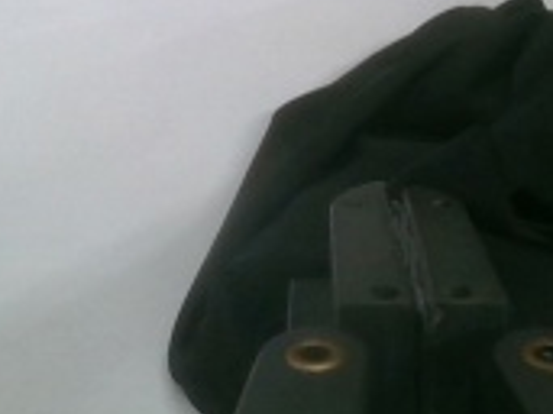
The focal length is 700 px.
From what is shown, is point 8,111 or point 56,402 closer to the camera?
point 56,402

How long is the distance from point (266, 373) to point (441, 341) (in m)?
0.02

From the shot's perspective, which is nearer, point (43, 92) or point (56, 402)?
point (56, 402)

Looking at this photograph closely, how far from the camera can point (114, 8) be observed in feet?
1.02

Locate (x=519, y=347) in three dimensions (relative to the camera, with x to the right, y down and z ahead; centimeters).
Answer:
(2.6, 1.5, 7.3)

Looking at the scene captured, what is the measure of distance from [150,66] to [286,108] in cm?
5.8

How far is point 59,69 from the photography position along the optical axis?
278 mm

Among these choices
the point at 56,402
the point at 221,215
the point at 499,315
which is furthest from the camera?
the point at 221,215

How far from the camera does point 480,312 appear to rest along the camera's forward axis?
0.08 meters

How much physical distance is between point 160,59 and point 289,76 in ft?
0.18

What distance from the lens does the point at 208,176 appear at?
25.9cm

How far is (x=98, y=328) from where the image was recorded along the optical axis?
20.9cm

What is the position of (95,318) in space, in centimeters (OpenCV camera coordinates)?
(-5.3, 3.3, 21.1)

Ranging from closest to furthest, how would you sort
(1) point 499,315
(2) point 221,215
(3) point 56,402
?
1. (1) point 499,315
2. (3) point 56,402
3. (2) point 221,215

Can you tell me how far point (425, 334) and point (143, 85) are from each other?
22.5cm

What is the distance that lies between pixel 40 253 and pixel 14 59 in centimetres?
9.4

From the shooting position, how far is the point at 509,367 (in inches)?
2.75

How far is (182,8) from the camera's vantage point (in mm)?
325

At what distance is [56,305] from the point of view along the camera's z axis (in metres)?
0.21

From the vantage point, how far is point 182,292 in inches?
8.79

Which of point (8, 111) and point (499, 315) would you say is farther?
point (8, 111)

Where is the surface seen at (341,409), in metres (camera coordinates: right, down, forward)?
(0.006, 0.019, 0.065)

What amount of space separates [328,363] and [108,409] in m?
0.14
